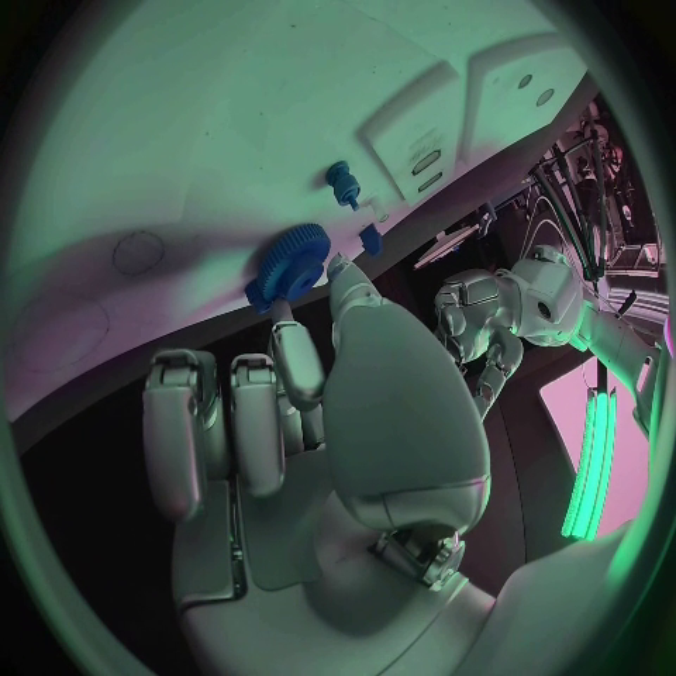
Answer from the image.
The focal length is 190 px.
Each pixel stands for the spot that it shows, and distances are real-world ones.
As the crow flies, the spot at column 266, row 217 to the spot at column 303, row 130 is 45 mm.
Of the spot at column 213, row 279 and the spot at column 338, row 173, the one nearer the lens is the spot at column 338, row 173.
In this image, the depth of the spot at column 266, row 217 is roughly 91 mm.
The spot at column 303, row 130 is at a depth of 55 mm.
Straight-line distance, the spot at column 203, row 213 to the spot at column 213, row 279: 53 mm.
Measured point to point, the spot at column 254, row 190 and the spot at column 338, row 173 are 43 mm apart.
